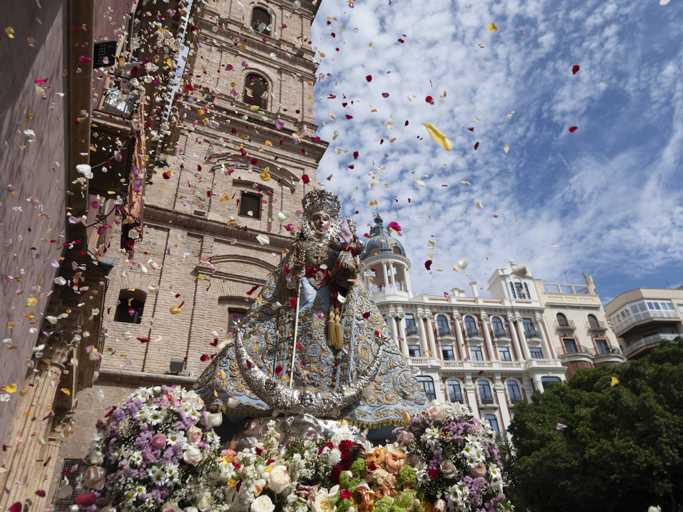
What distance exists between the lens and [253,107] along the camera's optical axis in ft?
36.2

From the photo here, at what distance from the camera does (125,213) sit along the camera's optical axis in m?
6.77

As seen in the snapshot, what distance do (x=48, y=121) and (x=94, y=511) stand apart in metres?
2.99

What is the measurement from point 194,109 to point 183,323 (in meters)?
6.29

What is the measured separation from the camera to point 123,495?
9.74 ft

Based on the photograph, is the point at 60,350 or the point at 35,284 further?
the point at 60,350

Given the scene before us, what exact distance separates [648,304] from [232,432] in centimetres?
4315

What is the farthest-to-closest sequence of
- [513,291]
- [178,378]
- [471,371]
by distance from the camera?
[513,291]
[471,371]
[178,378]

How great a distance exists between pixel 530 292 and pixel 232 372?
122 ft

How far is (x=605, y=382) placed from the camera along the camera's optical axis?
60.8 feet

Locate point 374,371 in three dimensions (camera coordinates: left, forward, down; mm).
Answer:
(-358, 4992, 1258)

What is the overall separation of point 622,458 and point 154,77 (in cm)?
1652

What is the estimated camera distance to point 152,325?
10103mm

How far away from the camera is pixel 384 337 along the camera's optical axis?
5.49 meters

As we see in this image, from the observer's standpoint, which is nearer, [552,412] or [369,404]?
[369,404]

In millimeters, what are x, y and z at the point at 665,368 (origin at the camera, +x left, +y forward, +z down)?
(-11130, 15709, 3872)

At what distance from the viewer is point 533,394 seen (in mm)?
21772

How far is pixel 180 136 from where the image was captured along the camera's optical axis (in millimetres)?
12935

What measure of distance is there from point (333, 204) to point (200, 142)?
26.5 feet

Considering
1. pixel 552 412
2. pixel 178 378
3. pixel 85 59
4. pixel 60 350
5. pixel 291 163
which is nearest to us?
pixel 85 59

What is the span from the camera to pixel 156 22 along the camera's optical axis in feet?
33.6

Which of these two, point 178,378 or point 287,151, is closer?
point 178,378

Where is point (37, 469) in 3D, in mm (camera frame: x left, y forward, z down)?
(4102, 6270, 2889)
